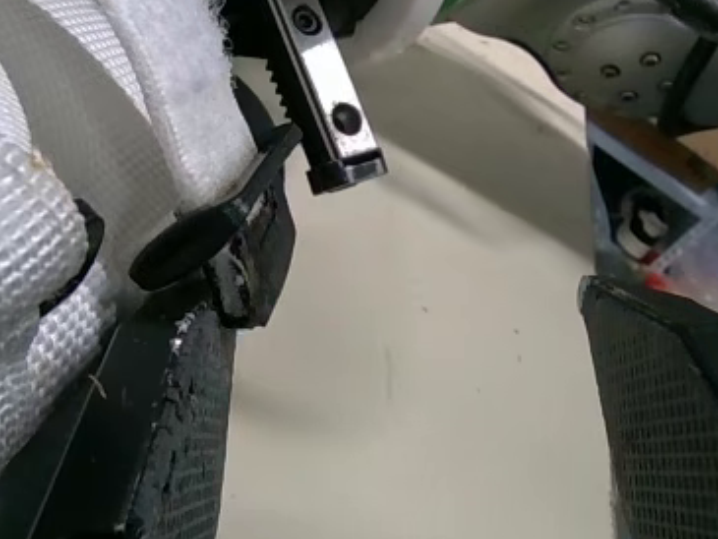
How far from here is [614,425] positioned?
93 millimetres

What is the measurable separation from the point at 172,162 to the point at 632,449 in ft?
0.197

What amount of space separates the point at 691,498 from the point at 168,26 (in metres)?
0.075

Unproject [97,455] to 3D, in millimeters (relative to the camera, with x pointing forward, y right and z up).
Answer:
(65, -22, -16)

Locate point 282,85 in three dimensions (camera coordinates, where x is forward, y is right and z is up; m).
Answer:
(0.143, -0.014, 0.034)

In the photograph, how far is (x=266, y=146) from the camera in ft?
0.356

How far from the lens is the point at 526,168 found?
0.968 ft

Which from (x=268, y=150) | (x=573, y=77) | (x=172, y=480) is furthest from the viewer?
(x=573, y=77)

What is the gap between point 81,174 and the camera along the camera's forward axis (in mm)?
87

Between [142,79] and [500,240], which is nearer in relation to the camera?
[142,79]

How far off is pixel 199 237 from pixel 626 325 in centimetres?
5.0

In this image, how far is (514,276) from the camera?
0.249 meters

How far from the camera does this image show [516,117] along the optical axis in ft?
1.045

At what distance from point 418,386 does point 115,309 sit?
12.4cm

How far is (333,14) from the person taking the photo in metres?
0.155

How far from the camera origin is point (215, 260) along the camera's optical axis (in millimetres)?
88

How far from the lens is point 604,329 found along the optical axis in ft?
0.324

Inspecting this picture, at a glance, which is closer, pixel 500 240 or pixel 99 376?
pixel 99 376

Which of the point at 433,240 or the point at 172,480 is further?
the point at 433,240

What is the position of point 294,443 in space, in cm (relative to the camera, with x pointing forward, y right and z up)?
(16.9, -1.4, -3.8)

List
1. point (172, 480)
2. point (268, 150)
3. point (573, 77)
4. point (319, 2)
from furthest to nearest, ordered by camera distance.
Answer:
point (573, 77), point (319, 2), point (268, 150), point (172, 480)

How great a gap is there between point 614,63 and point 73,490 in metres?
0.205

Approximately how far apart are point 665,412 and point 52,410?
0.059 metres
